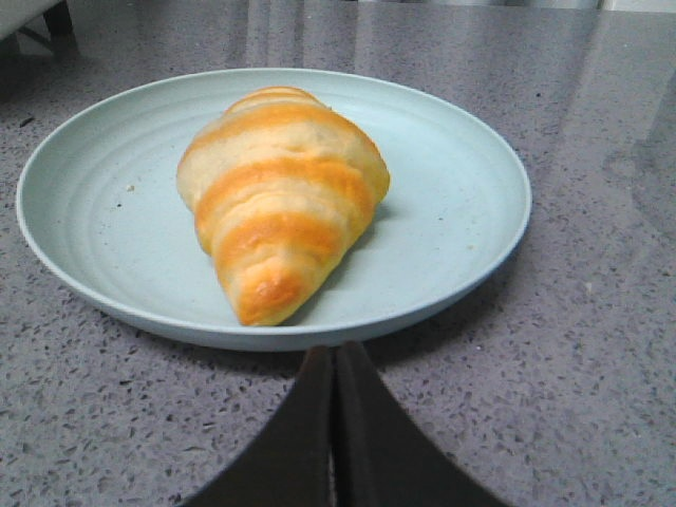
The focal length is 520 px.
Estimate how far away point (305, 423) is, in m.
0.08
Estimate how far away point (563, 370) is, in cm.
16.9
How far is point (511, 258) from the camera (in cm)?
21.4
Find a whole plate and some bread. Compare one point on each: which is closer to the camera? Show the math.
Whole plate: pixel (454, 191), depth ~ 24.3 cm
Bread: pixel (280, 195), depth ~ 17.6 cm
Comparison: 17.6 < 24.3
Closer to the camera: bread
